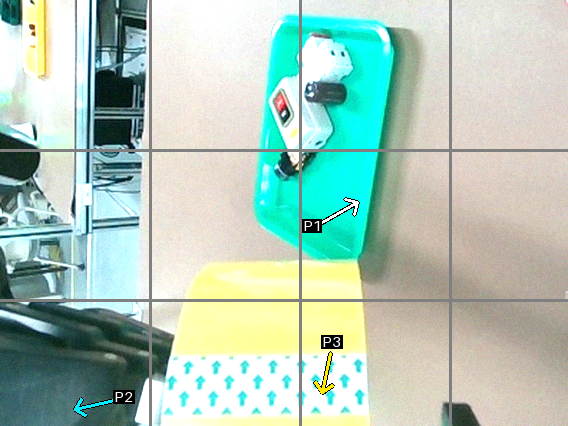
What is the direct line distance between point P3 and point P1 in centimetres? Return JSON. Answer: {"value_cm": 62.8}
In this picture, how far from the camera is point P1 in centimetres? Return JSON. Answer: {"value_cm": 74.9}
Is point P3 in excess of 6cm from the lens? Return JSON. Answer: {"value": true}
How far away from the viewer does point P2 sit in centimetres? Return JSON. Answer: {"value_cm": 19.3}
